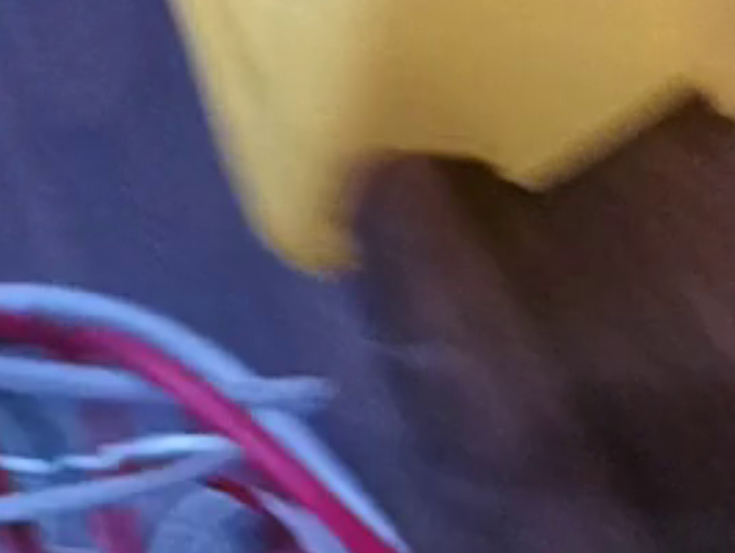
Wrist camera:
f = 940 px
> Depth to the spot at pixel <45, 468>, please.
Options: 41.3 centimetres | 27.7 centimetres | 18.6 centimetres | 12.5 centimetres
12.5 centimetres
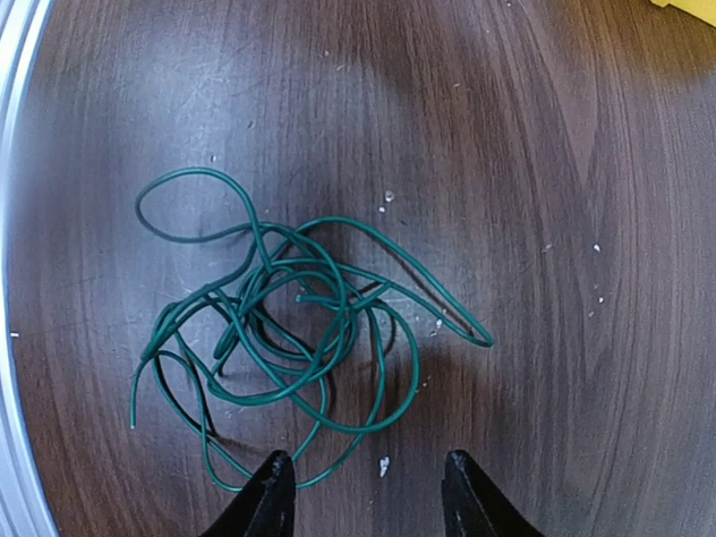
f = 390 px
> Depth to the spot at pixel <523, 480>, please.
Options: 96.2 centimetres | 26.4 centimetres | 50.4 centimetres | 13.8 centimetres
13.8 centimetres
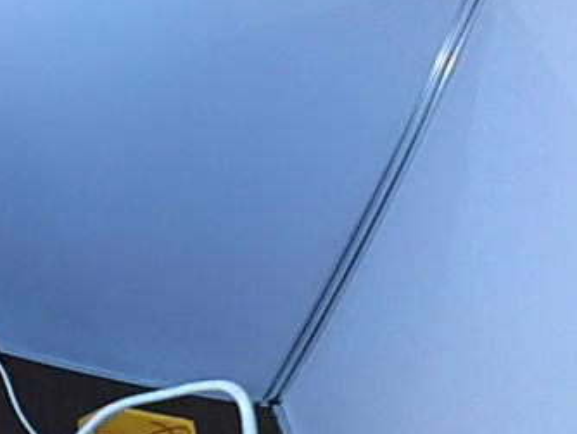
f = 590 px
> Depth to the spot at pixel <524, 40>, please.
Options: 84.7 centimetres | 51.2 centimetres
84.7 centimetres
